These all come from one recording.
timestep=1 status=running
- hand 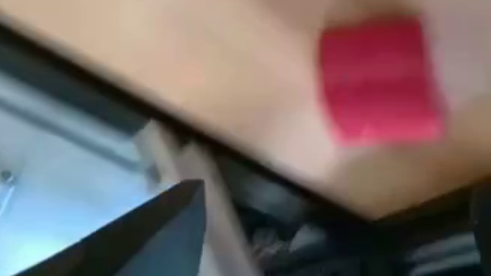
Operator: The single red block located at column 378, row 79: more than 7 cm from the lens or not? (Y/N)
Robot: Y
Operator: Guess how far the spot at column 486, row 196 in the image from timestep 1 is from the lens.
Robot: 9 cm
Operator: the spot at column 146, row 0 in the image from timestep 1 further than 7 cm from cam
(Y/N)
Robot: Y
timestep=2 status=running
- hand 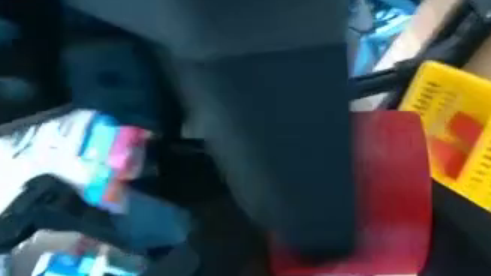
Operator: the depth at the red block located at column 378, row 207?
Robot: 8 cm
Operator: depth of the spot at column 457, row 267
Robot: 8 cm
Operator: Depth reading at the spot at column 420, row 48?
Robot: 60 cm
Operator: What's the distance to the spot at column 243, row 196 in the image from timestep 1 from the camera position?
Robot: 22 cm
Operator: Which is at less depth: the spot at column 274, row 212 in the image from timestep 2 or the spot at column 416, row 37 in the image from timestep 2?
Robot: the spot at column 274, row 212 in the image from timestep 2
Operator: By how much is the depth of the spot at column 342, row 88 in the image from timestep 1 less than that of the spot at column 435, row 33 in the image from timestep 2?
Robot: 44 cm
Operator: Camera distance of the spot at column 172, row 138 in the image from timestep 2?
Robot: 16 cm
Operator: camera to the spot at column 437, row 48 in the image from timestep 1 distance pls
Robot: 13 cm
